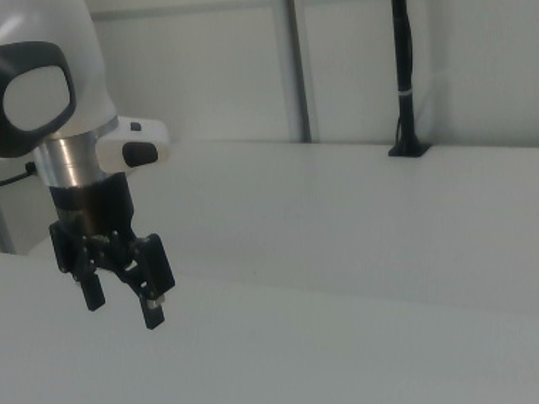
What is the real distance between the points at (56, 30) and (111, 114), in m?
0.10
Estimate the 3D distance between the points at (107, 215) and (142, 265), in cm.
5.8
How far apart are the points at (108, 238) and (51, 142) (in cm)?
11.5
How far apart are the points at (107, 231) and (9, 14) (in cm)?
21.7
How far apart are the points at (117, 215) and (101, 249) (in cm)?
4.3
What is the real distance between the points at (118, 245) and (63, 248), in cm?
9.6
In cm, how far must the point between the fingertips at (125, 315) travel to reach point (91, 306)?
4.5
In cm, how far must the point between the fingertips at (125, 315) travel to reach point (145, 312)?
5.4
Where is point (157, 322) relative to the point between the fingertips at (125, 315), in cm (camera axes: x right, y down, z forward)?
3.7, 0.8, -4.3
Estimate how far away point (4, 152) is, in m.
0.71
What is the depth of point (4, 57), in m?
0.69
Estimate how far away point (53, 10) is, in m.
0.72
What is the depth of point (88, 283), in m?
0.94
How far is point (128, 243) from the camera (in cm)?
84.8
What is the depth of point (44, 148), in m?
0.79
